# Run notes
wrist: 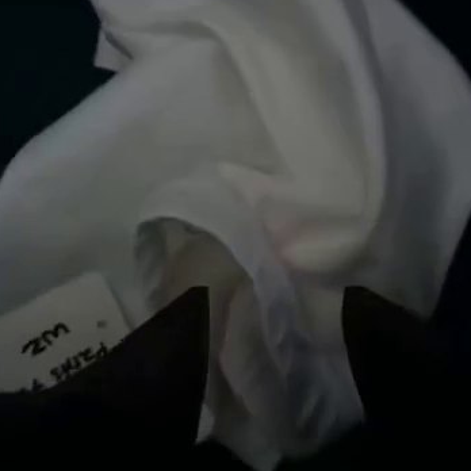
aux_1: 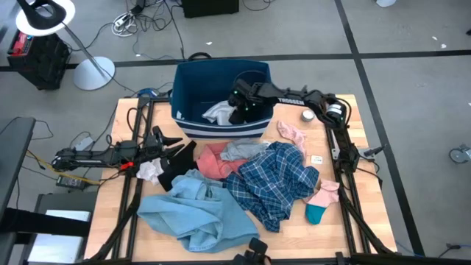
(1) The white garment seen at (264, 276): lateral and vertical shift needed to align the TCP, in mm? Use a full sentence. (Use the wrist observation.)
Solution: You point straight at the white garment seen at (264, 276) after moving 2 mm left and 0 mm up.
